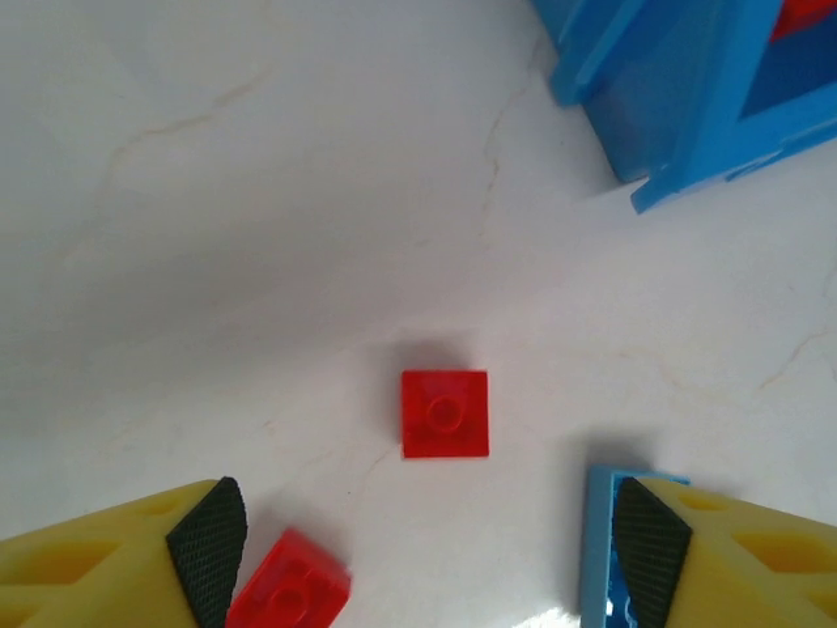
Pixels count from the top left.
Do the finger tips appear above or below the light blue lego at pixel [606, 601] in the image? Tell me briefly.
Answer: In the image, the finger tips are above the light blue lego at pixel [606, 601].
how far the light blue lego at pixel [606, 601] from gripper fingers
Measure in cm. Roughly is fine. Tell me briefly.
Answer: Around 13 centimetres to the light blue lego at pixel [606, 601].
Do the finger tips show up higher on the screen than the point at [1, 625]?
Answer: Yes.
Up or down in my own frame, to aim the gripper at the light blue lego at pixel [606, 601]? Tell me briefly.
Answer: Go down.
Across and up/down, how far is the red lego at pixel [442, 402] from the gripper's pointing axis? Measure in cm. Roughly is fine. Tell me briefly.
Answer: Go 1 centimetre to the right and 4 centimetres down.
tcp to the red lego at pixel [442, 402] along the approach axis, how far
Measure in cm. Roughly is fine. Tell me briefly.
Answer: Around 8 centimetres to go.
